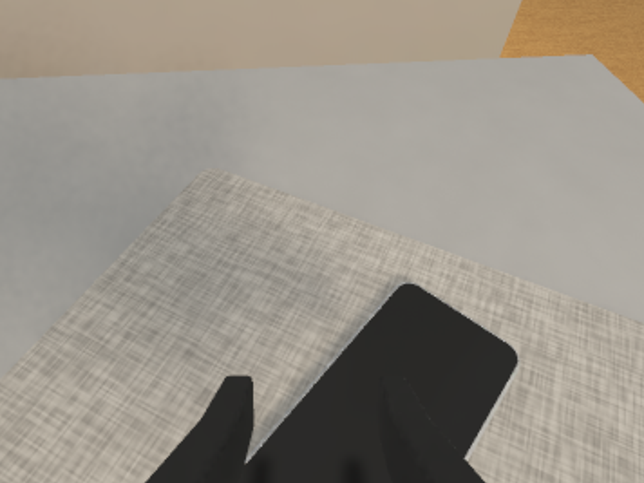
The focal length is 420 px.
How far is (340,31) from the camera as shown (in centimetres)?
56.3

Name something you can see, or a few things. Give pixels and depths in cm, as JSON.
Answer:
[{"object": "phone", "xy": [330, 458], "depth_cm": 17.9}]

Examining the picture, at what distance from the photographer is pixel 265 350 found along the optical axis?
0.218m

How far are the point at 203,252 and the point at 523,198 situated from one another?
227 millimetres

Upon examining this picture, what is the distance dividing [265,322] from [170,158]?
6.30 inches

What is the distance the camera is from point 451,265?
0.260 metres

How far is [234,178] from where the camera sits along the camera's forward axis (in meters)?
0.300

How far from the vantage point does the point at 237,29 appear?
1.771 feet

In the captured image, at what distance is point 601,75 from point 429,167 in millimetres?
241

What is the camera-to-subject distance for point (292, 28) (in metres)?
0.549

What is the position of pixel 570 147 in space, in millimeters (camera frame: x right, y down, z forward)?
(202, -76, 344)

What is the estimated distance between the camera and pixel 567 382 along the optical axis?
21.5 centimetres

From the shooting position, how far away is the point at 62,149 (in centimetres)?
31.4

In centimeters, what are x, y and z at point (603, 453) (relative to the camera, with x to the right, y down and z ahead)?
(13.2, 10.0, 19.4)
